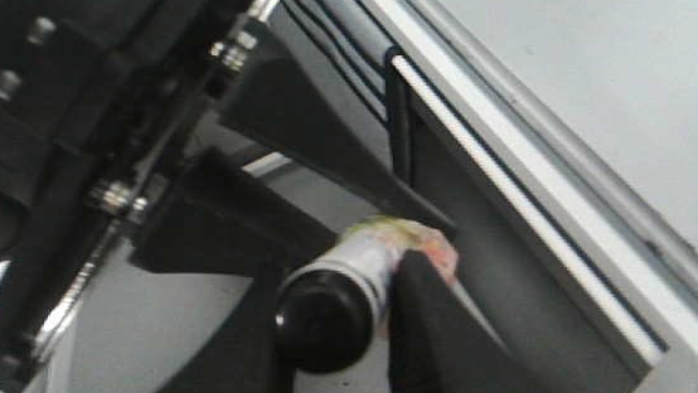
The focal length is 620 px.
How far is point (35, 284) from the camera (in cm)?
14.6
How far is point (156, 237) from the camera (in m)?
0.142
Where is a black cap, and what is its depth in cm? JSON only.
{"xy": [324, 319], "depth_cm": 8.8}
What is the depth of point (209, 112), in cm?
15.7
